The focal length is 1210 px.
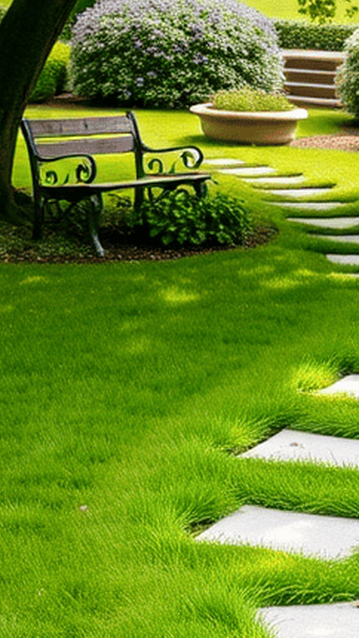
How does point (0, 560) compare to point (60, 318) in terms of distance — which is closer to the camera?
point (0, 560)

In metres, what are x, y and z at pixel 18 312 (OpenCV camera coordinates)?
(-0.98, -0.04, 7.39)

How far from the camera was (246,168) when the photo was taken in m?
14.3

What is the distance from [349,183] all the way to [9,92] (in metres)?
4.80

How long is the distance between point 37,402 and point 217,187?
6645 millimetres

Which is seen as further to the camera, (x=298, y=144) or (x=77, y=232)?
(x=298, y=144)

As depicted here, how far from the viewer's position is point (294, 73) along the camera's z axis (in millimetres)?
24106

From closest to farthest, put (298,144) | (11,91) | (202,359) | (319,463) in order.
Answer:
(319,463), (202,359), (11,91), (298,144)

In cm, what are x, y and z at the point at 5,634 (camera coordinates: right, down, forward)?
(-48, 88, 329)

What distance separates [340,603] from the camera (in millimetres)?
3501

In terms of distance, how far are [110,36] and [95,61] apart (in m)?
0.48

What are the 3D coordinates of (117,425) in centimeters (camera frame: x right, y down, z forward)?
(-27, 46, 523)

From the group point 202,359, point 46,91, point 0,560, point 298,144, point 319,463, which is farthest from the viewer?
point 46,91

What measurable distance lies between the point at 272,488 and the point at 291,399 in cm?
109

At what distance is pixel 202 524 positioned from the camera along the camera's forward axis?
4177mm

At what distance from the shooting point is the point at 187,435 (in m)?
4.98

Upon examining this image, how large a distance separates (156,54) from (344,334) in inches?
552

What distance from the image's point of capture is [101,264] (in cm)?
886

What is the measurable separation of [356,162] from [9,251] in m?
6.95

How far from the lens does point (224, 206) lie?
9721mm

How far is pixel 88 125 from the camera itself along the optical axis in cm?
1042

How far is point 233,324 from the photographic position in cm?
704

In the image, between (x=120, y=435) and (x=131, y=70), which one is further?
(x=131, y=70)
